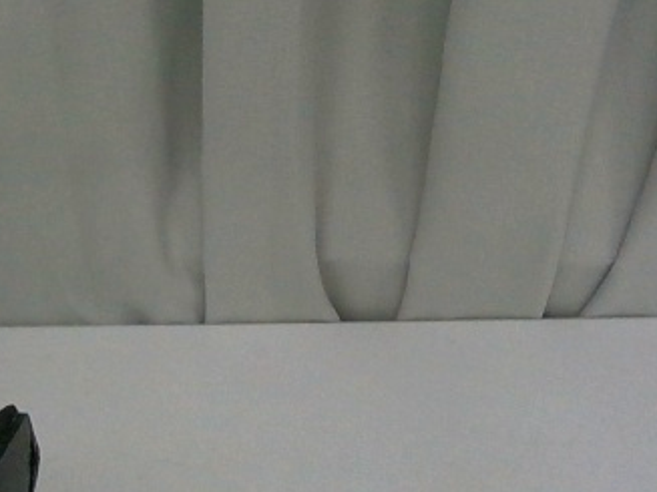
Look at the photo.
<question>please estimate depth for the spot at (x=129, y=55)
(A) 41 cm
(B) 85 cm</question>
<answer>A</answer>
<question>Quick one: depth of the spot at (x=485, y=398)?
(A) 30 cm
(B) 50 cm
(C) 85 cm</question>
<answer>B</answer>
<question>Tell me how far into the scene the spot at (x=645, y=241) sits, measured from the camera.
(A) 52 cm
(B) 76 cm</question>
<answer>A</answer>
<question>How far from the spot at (x=457, y=372) is the spot at (x=567, y=344)?
(A) 4 cm
(B) 8 cm</question>
<answer>B</answer>
<question>What is the depth value of the spot at (x=589, y=175)?
(A) 27 cm
(B) 90 cm
(C) 49 cm
(D) 164 cm</question>
<answer>C</answer>
<question>What's the additional depth of the spot at (x=567, y=344) compared with the spot at (x=511, y=464)?
(A) 23 cm
(B) 9 cm
(C) 15 cm</question>
<answer>B</answer>
